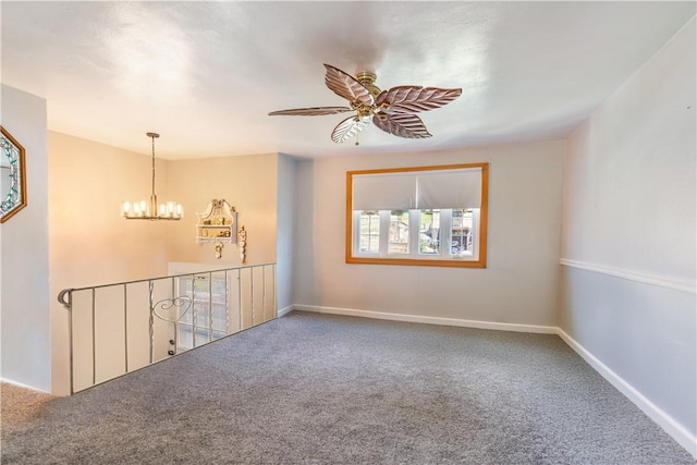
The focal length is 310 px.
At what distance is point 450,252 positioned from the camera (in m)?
4.12

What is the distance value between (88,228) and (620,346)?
18.5 ft

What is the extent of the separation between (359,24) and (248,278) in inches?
143

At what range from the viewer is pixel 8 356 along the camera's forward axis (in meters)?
2.46

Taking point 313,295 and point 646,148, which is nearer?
point 646,148

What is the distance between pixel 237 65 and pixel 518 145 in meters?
3.30

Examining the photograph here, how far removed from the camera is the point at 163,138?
3.75 m

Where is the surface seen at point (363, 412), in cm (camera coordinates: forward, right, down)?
(207, 10, 121)

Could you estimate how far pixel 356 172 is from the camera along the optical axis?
14.6ft

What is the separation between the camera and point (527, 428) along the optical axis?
191cm

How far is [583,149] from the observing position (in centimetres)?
310

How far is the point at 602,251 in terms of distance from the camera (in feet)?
8.66

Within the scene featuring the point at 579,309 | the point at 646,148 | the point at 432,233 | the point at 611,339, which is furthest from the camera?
the point at 432,233

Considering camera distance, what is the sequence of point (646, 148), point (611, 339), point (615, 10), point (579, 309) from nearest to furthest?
point (615, 10), point (646, 148), point (611, 339), point (579, 309)

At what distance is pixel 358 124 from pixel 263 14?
0.91 metres

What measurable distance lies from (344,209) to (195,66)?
2.75 meters

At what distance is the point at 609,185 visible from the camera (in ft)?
8.36

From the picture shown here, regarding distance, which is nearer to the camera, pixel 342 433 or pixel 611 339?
pixel 342 433

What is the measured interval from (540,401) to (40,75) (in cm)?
430

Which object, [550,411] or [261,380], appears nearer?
[550,411]

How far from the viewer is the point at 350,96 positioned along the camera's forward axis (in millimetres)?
1864

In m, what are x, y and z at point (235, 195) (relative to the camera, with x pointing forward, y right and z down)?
(4.59, -1.68, -0.55)

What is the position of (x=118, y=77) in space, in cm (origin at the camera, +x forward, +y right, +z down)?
(224, -168, -112)
